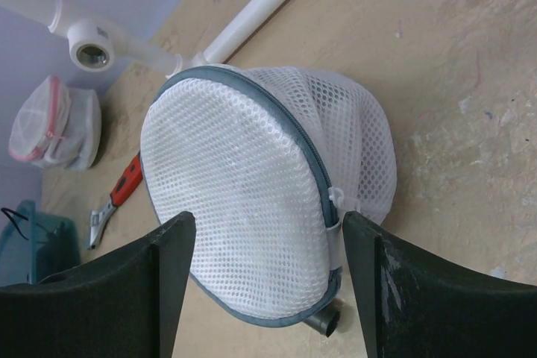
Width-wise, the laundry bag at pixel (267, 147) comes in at 175 mm.
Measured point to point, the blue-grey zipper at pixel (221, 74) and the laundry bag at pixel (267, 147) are 44 mm apart.
